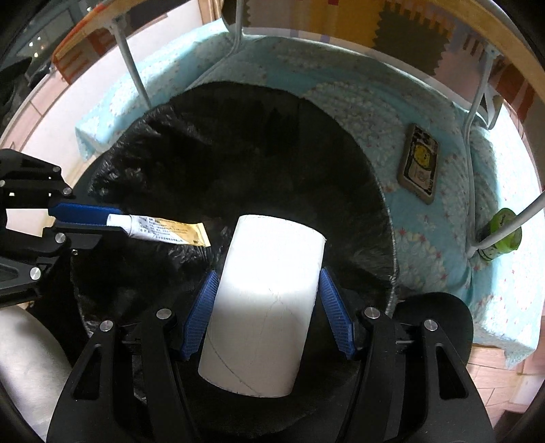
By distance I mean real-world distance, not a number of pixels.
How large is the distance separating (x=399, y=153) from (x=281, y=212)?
9.61 inches

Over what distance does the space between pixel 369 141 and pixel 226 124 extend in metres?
0.24

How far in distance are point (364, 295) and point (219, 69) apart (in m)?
0.52

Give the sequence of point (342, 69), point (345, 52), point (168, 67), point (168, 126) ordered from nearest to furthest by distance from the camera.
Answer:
1. point (168, 126)
2. point (342, 69)
3. point (345, 52)
4. point (168, 67)

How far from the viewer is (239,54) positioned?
407mm

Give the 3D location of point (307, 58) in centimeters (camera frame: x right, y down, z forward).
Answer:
(8.0, -37.5, 36.5)

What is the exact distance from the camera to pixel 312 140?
0.406 feet

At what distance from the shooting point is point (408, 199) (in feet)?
0.85

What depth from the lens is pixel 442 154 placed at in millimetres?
286

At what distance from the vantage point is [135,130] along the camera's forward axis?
129mm

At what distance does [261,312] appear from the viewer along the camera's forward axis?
0.09m

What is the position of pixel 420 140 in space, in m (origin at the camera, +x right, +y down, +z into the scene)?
(0.270, -0.150, 0.289)

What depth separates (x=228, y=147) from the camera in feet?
0.54

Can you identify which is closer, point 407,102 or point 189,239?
point 189,239

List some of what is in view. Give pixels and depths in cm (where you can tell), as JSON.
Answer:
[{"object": "phone-like case", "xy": [420, 163], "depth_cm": 27.5}, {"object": "green bottle", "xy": [511, 241]}, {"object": "white cardboard roll", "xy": [266, 306], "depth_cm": 9.5}]

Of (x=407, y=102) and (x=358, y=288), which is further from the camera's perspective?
(x=407, y=102)

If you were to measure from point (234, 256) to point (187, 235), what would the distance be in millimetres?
71

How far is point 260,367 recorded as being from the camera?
0.273 ft
